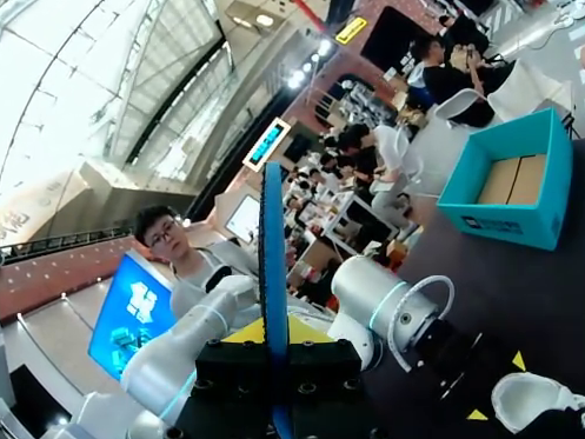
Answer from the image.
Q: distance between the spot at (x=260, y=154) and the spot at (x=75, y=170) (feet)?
16.3
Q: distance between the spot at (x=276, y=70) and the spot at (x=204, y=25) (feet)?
7.8
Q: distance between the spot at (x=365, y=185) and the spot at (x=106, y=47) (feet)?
15.5
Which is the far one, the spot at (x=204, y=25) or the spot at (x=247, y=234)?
spot at (x=247, y=234)
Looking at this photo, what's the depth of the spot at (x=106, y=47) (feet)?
8.2
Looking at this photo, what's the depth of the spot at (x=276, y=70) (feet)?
19.5
